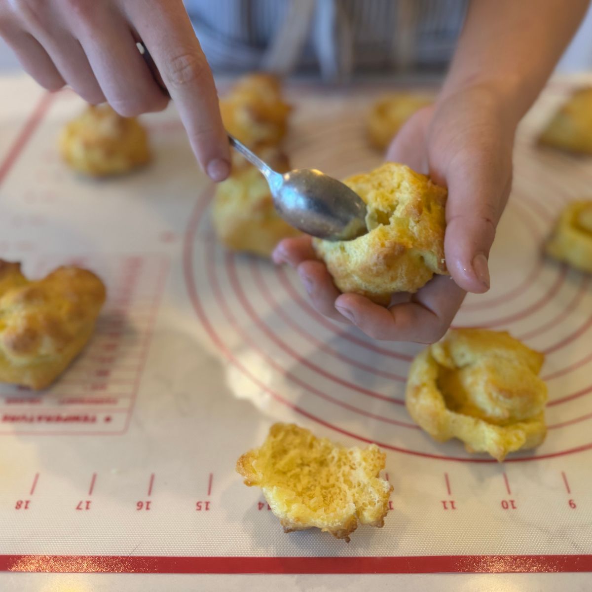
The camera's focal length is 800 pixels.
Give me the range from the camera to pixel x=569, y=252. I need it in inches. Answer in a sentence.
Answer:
It's about 16.5 inches away.
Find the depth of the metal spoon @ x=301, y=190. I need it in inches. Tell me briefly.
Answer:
Estimated at 13.5 inches.
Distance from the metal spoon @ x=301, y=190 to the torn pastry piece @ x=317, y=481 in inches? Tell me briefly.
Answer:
Straight line: 4.8 inches.
